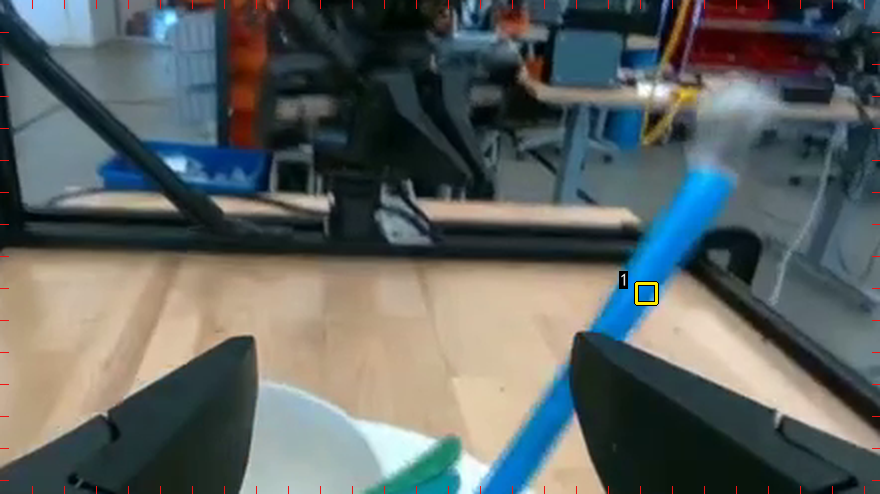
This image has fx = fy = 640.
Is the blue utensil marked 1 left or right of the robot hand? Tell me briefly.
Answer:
Right, I think.
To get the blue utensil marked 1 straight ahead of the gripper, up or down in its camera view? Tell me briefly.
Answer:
Direction: up.
